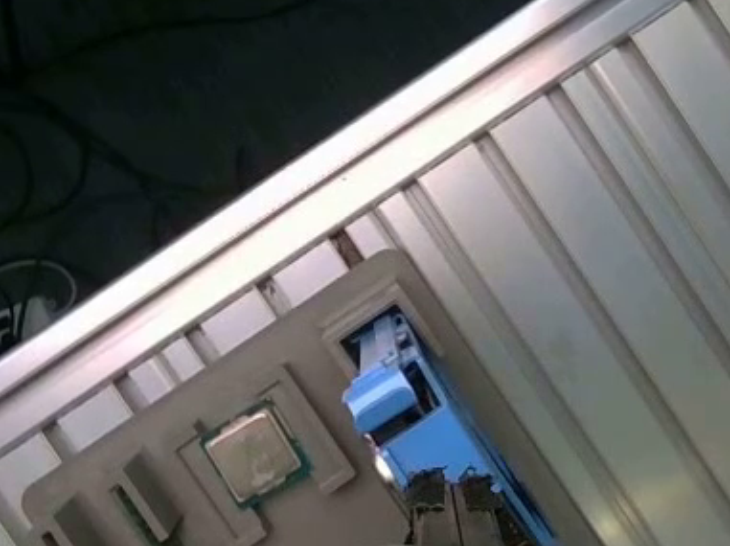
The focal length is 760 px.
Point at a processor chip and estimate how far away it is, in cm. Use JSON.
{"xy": [253, 455], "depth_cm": 32.8}
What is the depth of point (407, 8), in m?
1.17
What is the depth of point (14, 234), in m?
1.15
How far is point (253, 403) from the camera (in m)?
0.33
